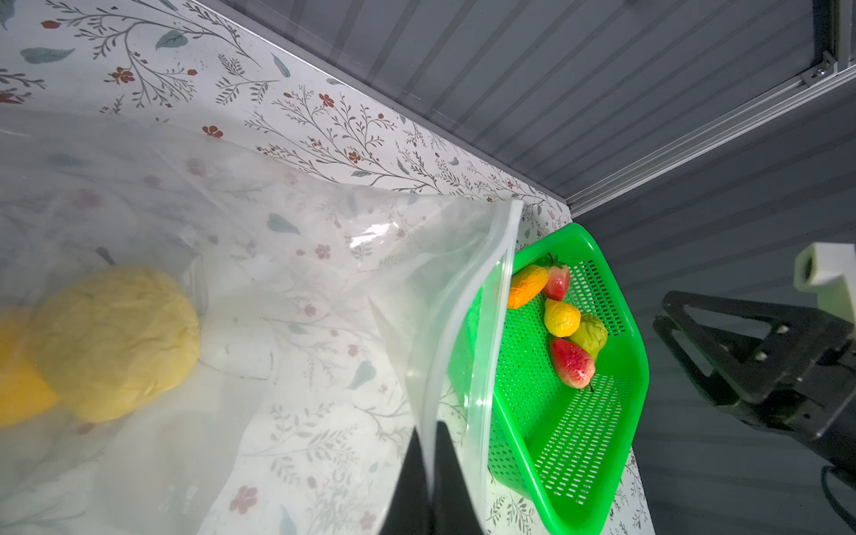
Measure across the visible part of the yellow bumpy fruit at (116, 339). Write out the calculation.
True size ≈ 7.8 cm
Edges: (81, 279), (151, 400)
Size in pixels = √((151 - 81)² + (400 - 279)²) = 140 px
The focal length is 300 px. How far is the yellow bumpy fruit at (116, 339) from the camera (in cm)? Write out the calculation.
Depth = focal length · true size / size in pixels = 300 · 7.8 / 140 = 16.7 cm
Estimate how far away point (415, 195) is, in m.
0.420
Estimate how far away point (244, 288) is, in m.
0.260
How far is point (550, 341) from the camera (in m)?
0.498
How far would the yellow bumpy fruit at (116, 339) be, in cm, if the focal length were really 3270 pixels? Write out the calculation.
Depth = focal length · true size / size in pixels = 3270 · 7.8 / 140 = 182.2 cm
